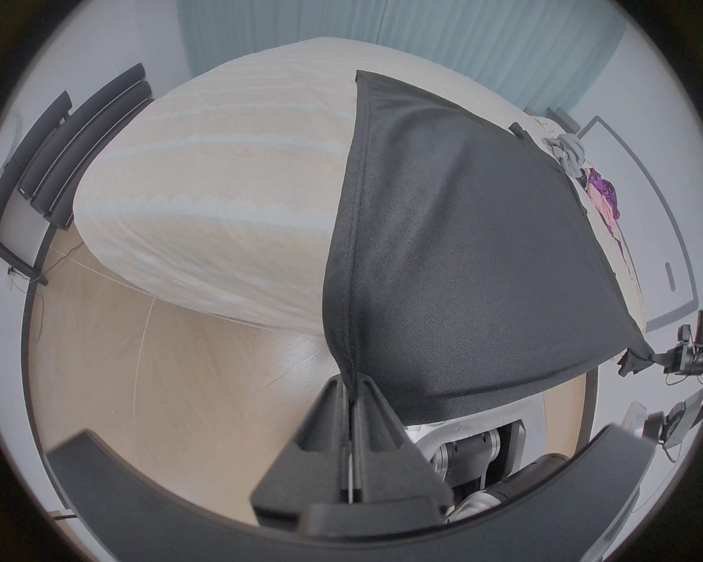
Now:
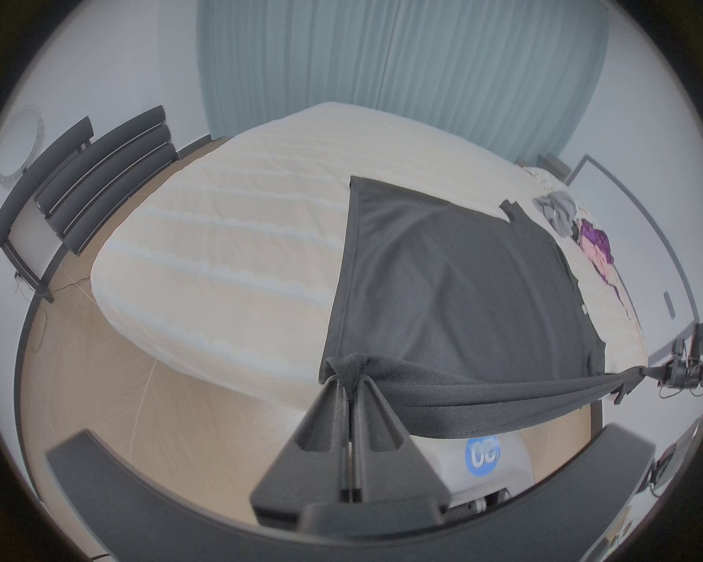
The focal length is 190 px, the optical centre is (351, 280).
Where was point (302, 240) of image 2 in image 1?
[307, 111]
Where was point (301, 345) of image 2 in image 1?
[309, 190]
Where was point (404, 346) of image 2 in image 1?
[433, 198]
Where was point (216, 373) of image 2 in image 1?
[203, 257]
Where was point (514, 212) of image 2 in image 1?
[525, 135]
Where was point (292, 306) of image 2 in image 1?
[297, 156]
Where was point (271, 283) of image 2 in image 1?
[272, 140]
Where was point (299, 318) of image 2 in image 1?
[306, 166]
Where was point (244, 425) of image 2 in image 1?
[246, 361]
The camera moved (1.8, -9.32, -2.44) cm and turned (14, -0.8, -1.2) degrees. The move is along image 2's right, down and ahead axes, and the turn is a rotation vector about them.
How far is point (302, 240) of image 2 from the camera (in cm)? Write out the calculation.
Same point in image 1: (307, 111)
Lens distortion: too large to triangulate
Depth ≈ 22.9 cm
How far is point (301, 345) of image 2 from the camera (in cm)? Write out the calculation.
Same point in image 1: (309, 190)
Lens distortion: too large to triangulate
Depth ≈ 16.7 cm
